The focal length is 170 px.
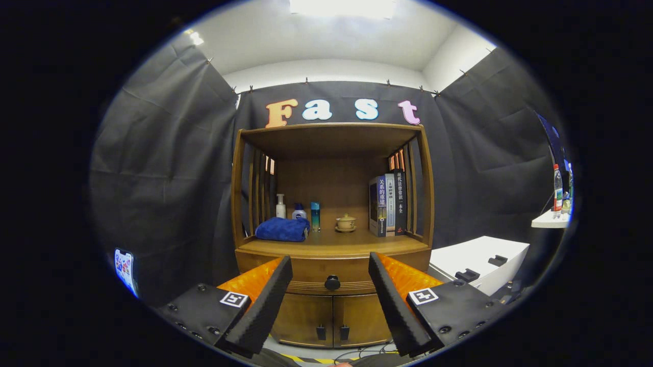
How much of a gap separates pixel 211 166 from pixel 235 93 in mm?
1018

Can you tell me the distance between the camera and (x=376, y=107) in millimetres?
1208

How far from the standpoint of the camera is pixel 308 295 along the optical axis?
380mm

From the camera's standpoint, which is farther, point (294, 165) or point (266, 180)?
point (294, 165)

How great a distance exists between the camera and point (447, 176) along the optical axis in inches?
45.18

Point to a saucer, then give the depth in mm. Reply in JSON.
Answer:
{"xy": [346, 230], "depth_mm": 682}

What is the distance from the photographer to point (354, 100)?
1.23 meters

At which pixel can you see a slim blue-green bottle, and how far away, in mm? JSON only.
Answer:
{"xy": [315, 216], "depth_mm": 743}

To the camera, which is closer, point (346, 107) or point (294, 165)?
point (294, 165)

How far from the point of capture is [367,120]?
1.20m

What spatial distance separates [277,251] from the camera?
1.396 ft

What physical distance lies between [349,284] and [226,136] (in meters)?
1.47

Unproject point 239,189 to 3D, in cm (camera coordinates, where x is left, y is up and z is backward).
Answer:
(27.9, 0.3, -45.5)

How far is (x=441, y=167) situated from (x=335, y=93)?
117.1cm

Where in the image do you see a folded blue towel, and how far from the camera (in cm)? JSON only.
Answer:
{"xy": [281, 229], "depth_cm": 54.1}

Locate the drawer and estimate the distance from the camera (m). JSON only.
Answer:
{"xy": [332, 269], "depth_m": 0.388}

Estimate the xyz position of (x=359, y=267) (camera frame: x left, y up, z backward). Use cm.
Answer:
(-7.4, -22.9, -38.6)

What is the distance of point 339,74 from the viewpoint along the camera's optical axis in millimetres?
1321

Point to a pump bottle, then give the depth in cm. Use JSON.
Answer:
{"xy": [280, 206], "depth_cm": 74.8}

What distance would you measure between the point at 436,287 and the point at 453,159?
5.162ft

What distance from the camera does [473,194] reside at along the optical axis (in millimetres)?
1099

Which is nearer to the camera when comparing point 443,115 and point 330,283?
point 330,283

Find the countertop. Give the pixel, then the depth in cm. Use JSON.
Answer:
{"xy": [326, 246], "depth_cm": 49.1}
